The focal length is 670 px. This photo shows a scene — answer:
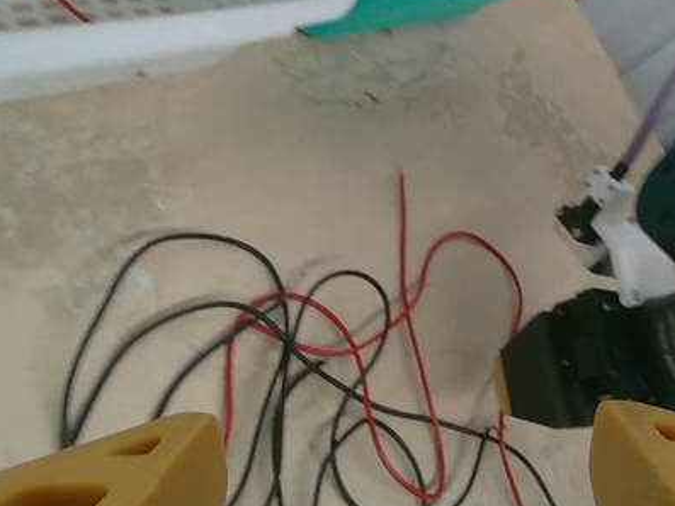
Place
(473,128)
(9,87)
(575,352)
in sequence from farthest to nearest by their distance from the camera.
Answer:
(473,128)
(575,352)
(9,87)

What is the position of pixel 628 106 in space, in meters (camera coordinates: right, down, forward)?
(0.307, -0.155, 0.665)

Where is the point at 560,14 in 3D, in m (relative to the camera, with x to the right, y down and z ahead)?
(0.235, -0.251, 0.661)

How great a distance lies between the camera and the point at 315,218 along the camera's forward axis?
40.4 centimetres

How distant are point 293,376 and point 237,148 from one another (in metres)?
0.135

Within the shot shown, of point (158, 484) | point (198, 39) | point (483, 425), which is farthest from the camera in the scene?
point (483, 425)

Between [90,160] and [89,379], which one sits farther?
[90,160]

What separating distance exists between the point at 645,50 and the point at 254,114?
21.07 inches

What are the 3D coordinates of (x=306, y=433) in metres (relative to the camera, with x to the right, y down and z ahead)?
(-0.015, 0.092, 0.353)

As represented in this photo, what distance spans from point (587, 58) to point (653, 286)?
0.407 m

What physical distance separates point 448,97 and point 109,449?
46.8cm

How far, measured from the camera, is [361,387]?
0.380m

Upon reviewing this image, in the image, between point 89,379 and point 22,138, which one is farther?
point 22,138

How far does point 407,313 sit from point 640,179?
0.349 meters

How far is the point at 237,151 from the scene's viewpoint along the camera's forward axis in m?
0.391

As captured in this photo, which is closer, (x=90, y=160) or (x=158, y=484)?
(x=158, y=484)

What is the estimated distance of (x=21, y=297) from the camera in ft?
1.001

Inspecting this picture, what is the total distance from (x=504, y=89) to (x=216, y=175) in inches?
11.64

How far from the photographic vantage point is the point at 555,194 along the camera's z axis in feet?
1.772

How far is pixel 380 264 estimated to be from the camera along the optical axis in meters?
0.417

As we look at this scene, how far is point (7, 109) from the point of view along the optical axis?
13.01 inches

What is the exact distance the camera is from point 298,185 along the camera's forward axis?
405 millimetres

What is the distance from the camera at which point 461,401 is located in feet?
1.348
